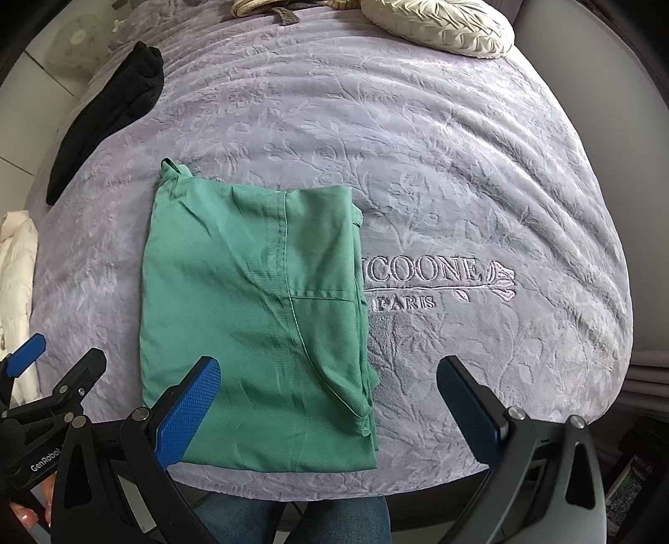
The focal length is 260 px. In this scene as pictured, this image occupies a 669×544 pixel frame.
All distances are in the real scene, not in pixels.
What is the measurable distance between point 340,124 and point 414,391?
350 millimetres

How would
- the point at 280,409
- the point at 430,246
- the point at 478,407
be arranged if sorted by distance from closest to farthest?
the point at 478,407
the point at 280,409
the point at 430,246

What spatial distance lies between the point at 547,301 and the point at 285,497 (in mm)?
412

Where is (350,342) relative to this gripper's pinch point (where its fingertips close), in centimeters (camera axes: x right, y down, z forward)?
(1.7, 1.5, 9.8)

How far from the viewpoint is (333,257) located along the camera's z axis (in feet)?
0.782

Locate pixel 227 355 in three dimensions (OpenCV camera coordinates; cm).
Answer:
(-10.0, 6.7, 23.1)

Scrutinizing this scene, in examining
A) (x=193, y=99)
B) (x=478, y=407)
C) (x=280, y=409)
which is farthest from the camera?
(x=193, y=99)

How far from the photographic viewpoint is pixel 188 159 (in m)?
0.324

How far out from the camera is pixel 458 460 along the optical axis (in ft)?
0.714

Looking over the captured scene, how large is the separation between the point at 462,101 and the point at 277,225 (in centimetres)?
36.1

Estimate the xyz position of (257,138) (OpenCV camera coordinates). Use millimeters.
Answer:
(-104, -213, 318)

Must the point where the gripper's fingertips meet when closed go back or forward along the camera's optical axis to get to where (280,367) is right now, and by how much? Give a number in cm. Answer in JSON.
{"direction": "forward", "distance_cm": 9.9}

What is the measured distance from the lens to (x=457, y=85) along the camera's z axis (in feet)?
0.997

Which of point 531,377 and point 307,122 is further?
point 307,122

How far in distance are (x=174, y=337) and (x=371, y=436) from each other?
22.4 centimetres

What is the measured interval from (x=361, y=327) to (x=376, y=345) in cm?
3.3

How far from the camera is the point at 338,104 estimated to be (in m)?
0.319

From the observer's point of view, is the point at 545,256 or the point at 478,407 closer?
the point at 478,407

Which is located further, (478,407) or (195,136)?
(195,136)

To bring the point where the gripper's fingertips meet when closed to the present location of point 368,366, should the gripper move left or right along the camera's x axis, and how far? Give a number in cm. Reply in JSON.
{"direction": "right", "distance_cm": 3.6}

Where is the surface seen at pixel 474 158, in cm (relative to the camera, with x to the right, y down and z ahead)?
(20.2, -17.7, 28.6)

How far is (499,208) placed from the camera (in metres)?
0.272

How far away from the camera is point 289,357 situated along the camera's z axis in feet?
0.753

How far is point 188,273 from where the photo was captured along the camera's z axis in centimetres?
25.3

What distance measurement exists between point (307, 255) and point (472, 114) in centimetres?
34.6

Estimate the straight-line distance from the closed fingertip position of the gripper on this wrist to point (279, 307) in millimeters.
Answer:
121

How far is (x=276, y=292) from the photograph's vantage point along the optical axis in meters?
0.242
